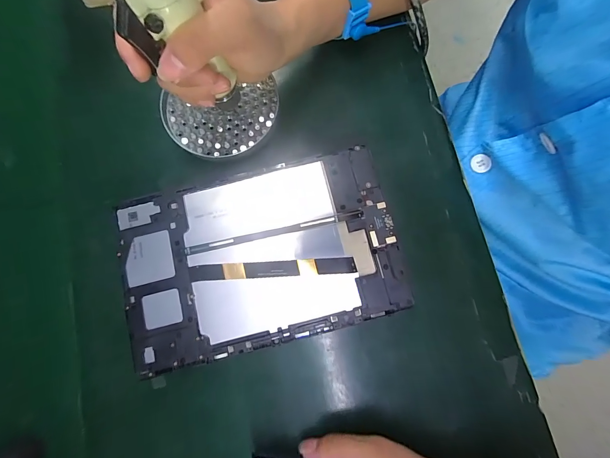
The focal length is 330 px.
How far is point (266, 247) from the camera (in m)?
0.284
